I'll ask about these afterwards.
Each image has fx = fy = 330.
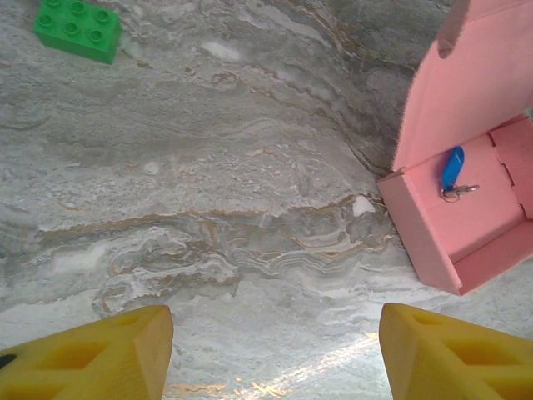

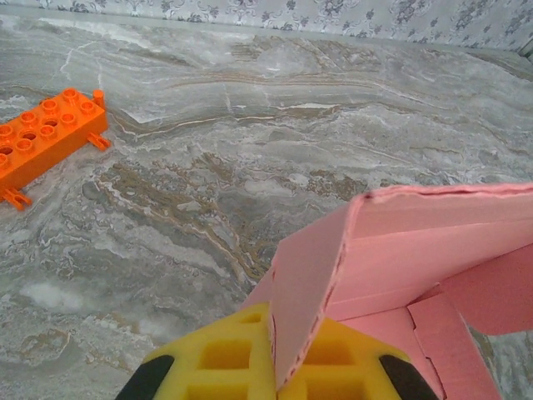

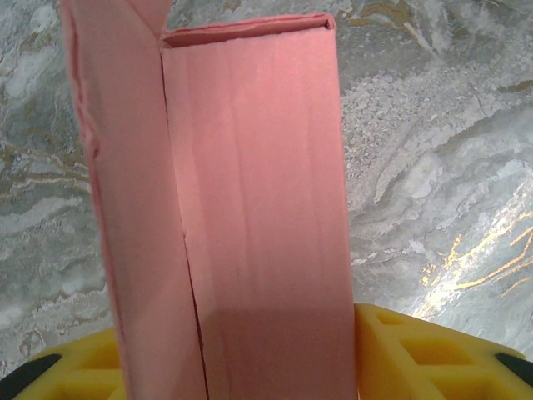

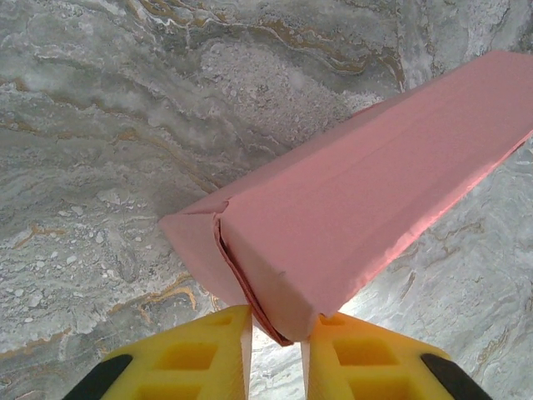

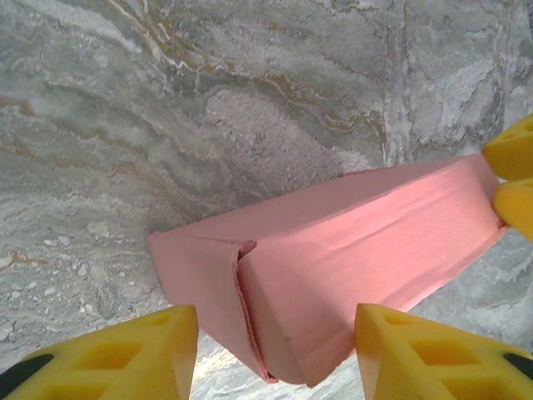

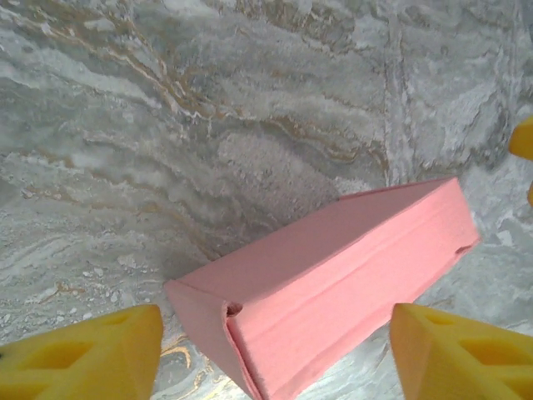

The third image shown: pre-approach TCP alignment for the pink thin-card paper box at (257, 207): left 0.4 centimetres and up 3.8 centimetres
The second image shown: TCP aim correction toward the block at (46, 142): left 14.8 centimetres and up 1.5 centimetres
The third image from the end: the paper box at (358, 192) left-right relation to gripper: right
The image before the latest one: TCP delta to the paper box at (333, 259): right 1.9 centimetres, up 1.0 centimetres and forward 1.8 centimetres
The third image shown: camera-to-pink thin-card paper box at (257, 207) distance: 7.5 centimetres
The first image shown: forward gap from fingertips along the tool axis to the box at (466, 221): 21.0 centimetres
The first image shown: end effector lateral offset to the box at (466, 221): right 18.7 centimetres
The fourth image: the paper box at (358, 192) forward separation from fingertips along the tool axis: 1.3 centimetres
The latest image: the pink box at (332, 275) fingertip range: 4.7 centimetres
